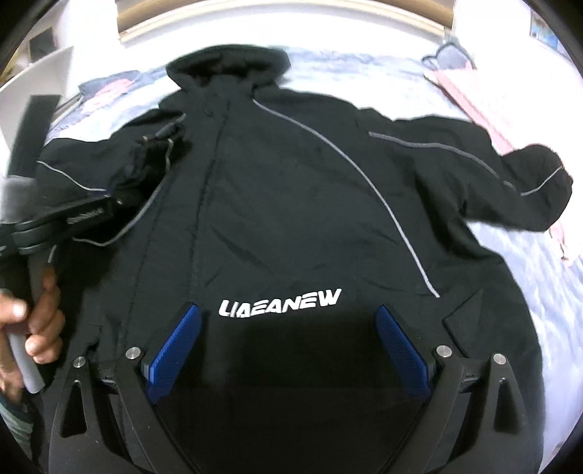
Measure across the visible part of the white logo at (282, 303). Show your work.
True size ≈ 7.3 cm
Edge pixels: (219, 310), (338, 298)
Size in pixels = √((338 - 219)² + (310 - 298)²) = 120 px
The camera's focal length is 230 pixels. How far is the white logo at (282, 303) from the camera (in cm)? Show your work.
Distance = focal length · true size / size in pixels = 230 · 7.3 / 120 = 14.0 cm
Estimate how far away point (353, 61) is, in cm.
55.0
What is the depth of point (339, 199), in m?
0.183
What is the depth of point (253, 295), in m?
0.136
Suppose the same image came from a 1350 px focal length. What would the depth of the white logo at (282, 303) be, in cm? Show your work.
Distance = focal length · true size / size in pixels = 1350 · 7.3 / 120 = 82.1 cm
